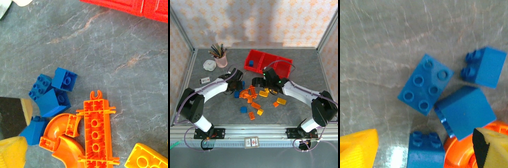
What's the approach-axis offset to the flat orange plate seen at <95, 137> from the fingertips? Answer: About 8.3 centimeters.
pointing line of jaws within 4.6 centimeters of the flat orange plate seen at <95, 137> Answer: No
